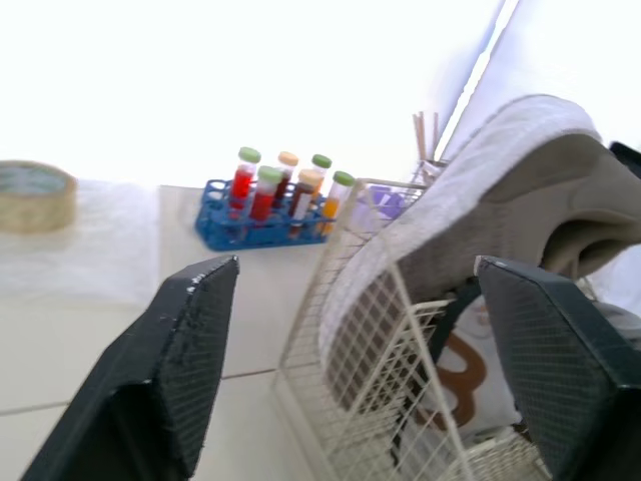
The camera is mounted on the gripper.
Question: Give the depth of the surface at [477, 162] relative to the camera.
Answer: approx. 0.27 m

Question: Give the depth of the surface at [572, 66] relative to the camera.
Answer: approx. 0.89 m

Question: Give the depth of the surface at [498, 60] relative to the camera.
Answer: approx. 1.05 m

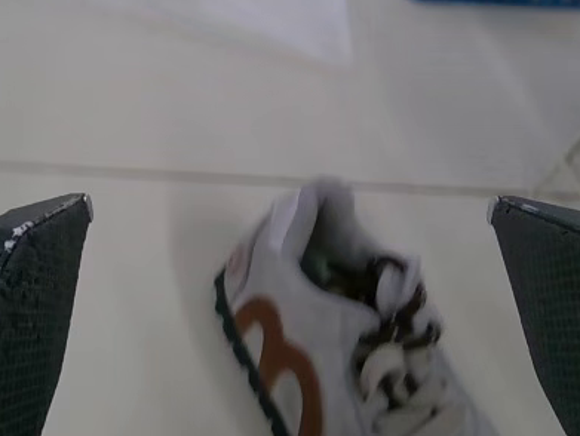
Question: Give the depth of the surface at [536, 352] relative to the camera.
Answer: approx. 0.09 m

Question: Give the depth of the surface at [239, 282] relative to the camera.
Answer: approx. 0.26 m

Question: Give the depth of the surface at [8, 328] relative to the camera.
Answer: approx. 0.07 m

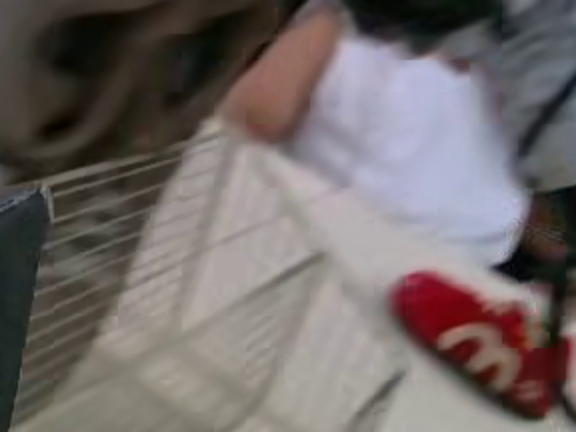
Question: Give the depth of the surface at [89, 73] relative to the camera.
Answer: approx. 0.28 m

Question: Give the depth of the surface at [89, 127] relative to the camera.
Answer: approx. 0.30 m

Question: Give the depth of the surface at [535, 67] relative to the camera.
Answer: approx. 0.35 m

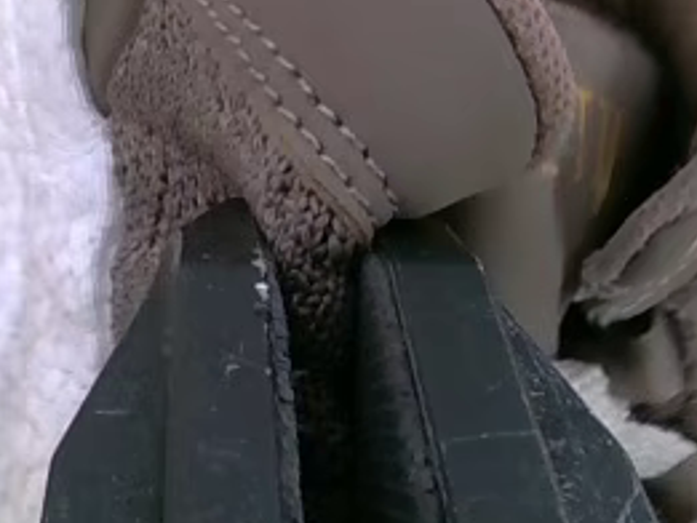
Question: Give the depth of the surface at [503, 41] relative to the camera.
Answer: approx. 0.08 m

Question: Give the depth of the surface at [377, 220] relative to the camera.
Answer: approx. 0.09 m

Question: Give the depth of the surface at [385, 20] relative to the camera.
Answer: approx. 0.09 m

